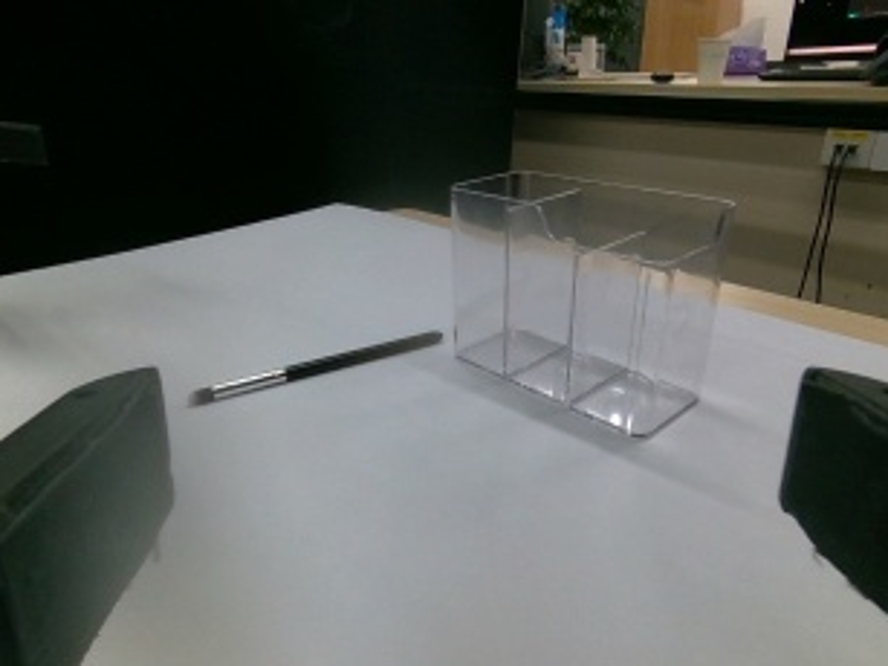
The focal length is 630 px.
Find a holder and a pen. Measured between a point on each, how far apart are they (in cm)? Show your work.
Holder: at (588, 299), depth ≈ 28.1 cm
Pen: at (319, 363), depth ≈ 36.0 cm
Difference in the image plane ≈ 13.5 cm
Depth difference = 36.0 − 28.1 = 7.9 cm
Total distance = √(difference in the image plane² + depth difference²) = √(13.5² + 7.9²) = 15.6 cm
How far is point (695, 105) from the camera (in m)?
1.093
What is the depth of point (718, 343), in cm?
37.2
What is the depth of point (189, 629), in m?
0.201
